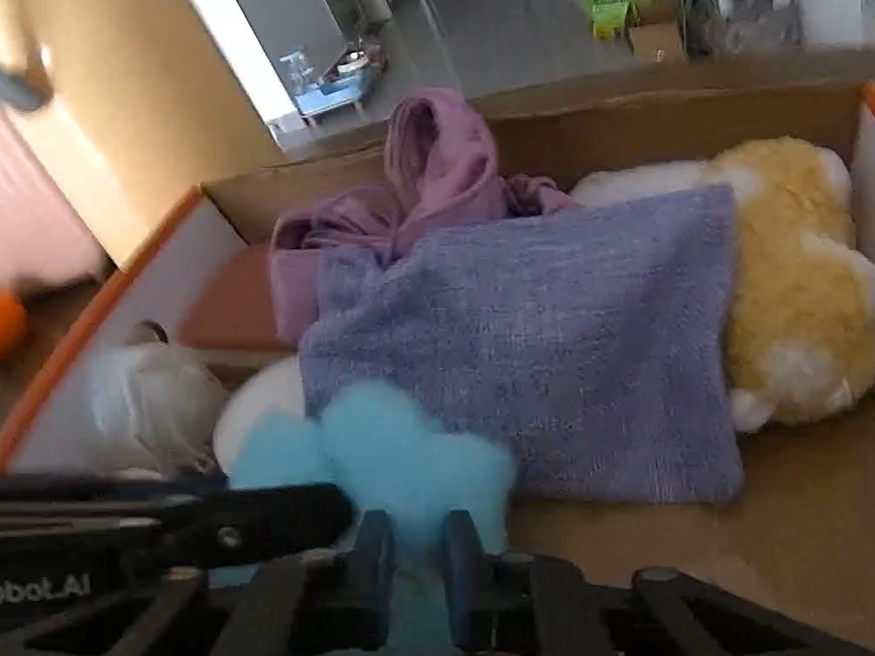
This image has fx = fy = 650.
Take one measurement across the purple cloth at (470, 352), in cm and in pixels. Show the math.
Actual size: about 12.6 cm
Opposite edges: (300, 359), (720, 344)
Size in the image = sqrt((720 - 300)^2 + (359 - 344)^2) = 420 px
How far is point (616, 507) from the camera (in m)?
0.190
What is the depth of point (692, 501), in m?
0.178
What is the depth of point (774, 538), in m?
0.161
